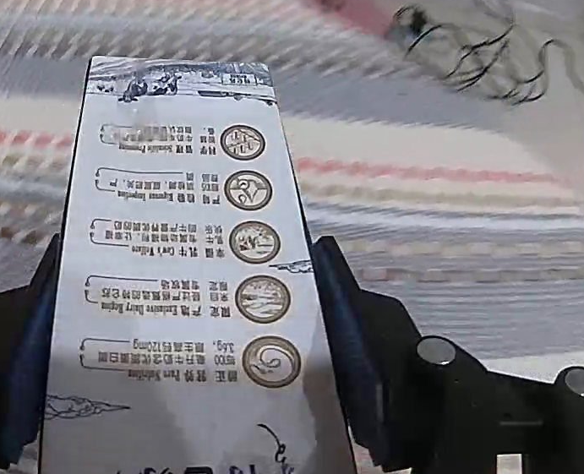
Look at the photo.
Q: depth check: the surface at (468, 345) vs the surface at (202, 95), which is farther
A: the surface at (468, 345)
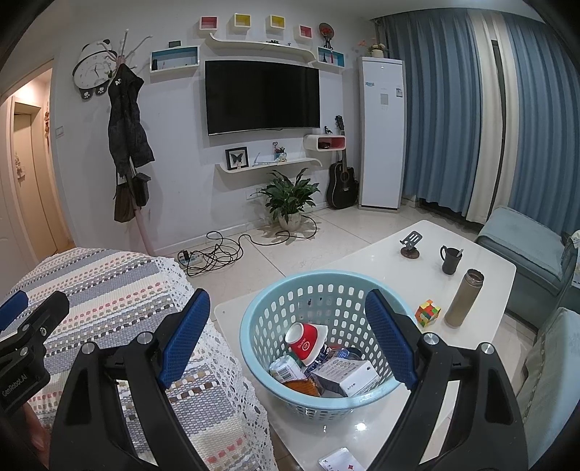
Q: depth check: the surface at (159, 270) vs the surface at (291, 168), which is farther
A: the surface at (291, 168)
